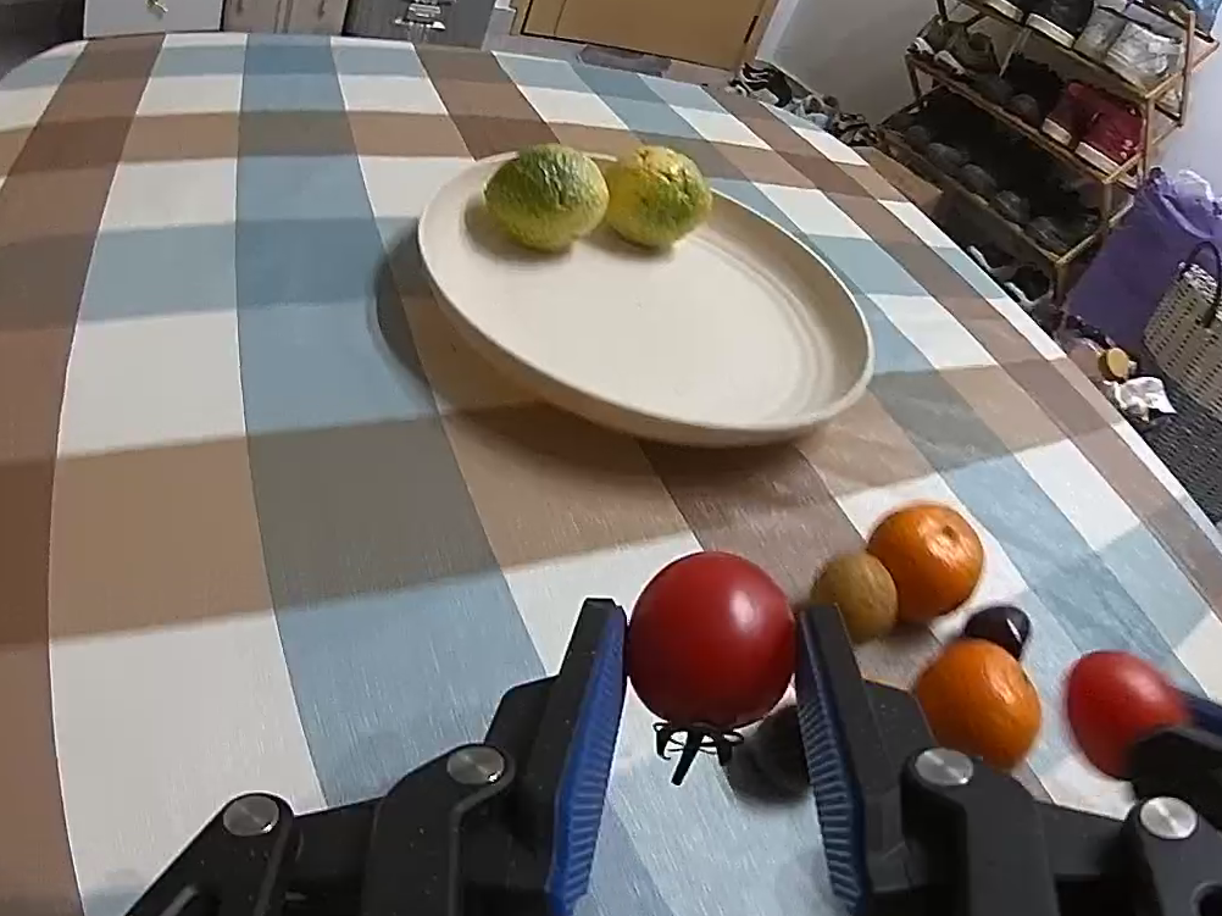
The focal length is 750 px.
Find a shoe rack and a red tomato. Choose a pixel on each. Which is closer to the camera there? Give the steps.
Shoe rack: pixel (1072, 67), depth ≈ 147.7 cm
Red tomato: pixel (712, 655), depth ≈ 11.6 cm
Compare the depths: 11.6 < 147.7
Closer to the camera: red tomato
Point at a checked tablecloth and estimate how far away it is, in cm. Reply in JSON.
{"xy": [121, 421], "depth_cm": 18.2}
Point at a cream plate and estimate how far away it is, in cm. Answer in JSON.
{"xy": [682, 348], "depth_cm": 31.3}
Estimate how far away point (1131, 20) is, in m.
1.254
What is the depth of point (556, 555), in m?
0.216
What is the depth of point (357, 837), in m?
0.073
